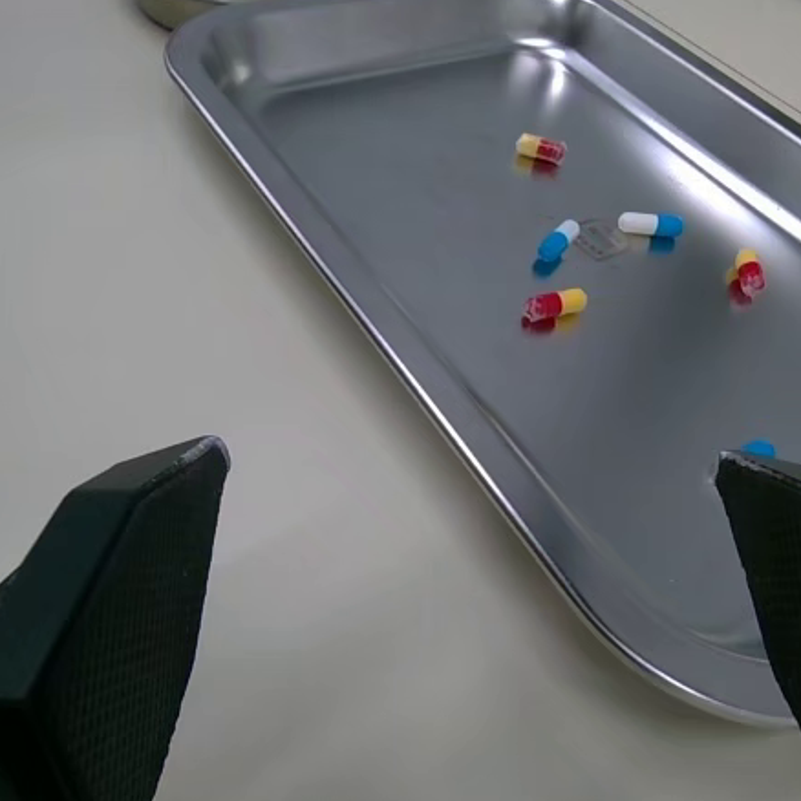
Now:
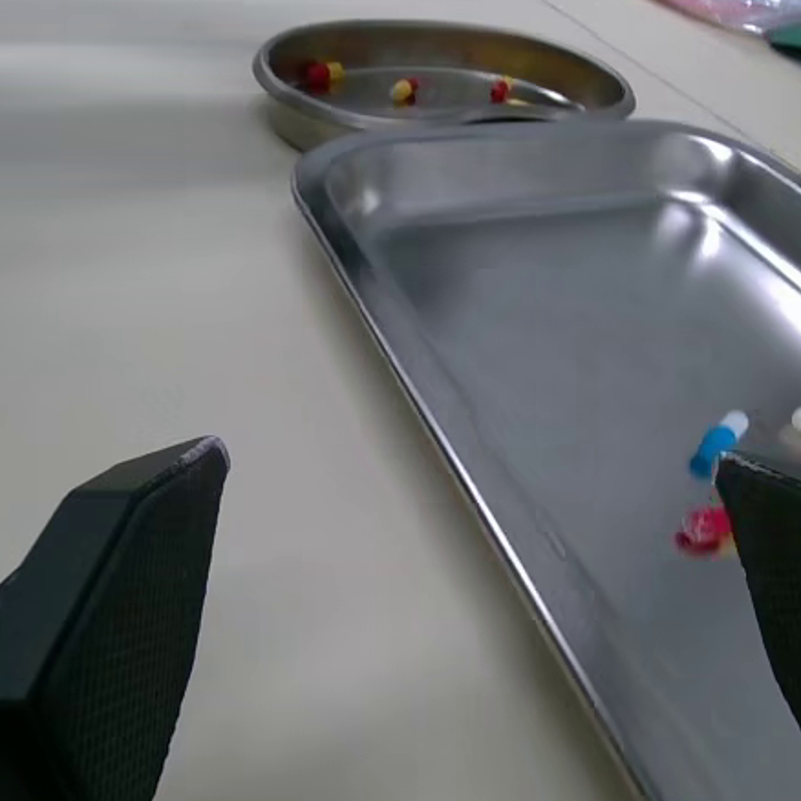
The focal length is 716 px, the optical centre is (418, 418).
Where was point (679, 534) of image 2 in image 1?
[523, 318]
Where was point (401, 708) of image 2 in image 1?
[311, 456]
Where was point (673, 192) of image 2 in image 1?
[522, 40]
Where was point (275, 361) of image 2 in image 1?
[176, 219]
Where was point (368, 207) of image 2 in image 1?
[240, 78]
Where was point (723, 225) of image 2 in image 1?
[567, 66]
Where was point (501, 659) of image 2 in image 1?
[385, 416]
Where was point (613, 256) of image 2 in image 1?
[468, 103]
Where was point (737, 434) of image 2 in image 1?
[570, 237]
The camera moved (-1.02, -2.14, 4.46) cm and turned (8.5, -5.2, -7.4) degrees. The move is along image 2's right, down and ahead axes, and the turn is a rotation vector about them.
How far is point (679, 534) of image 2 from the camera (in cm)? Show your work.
Same point in image 1: (523, 318)
Lens distortion: small
With the camera's turn undone = (523, 318) rotated by (-8.5, 5.2, 7.4) degrees = (595, 442)
Shift in y = 442 - 534 = -92 px
Pixels from centre = 442 - 418 = 24 px
Depth = (focal length * move down - pixels from centre * move ahead) / shift = (716 * (-2.14) - 24 * 4.46) / (-92) = (-1532.24 - 107.04) / (-92) = -1639.28 / (-92) = 17.8 cm
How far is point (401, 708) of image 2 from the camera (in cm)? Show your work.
Same point in image 1: (311, 456)
Lens distortion: small
With the camera's turn undone = (311, 456) rotated by (-8.5, 5.2, 7.4) degrees = (364, 553)
Shift in y = 553 - 708 = -155 px
Pixels from centre = 553 - 418 = 135 px
Depth = (focal length * move down - pixels from centre * move ahead) / shift = (716 * (-2.14) - 135 * 4.46) / (-155) = (-1532.24 - 602.1) / (-155) = -2134.34 / (-155) = 13.8 cm
